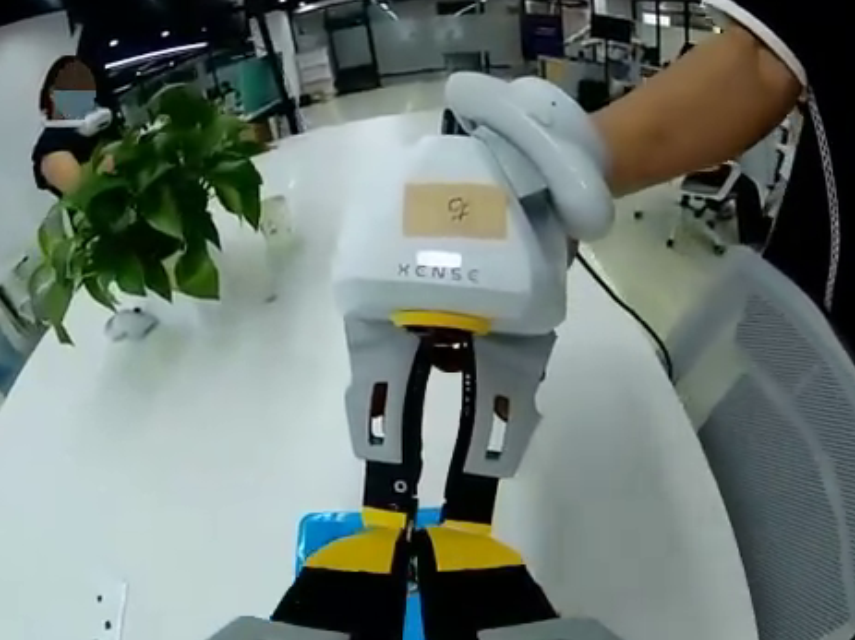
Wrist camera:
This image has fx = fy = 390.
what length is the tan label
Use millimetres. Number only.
25
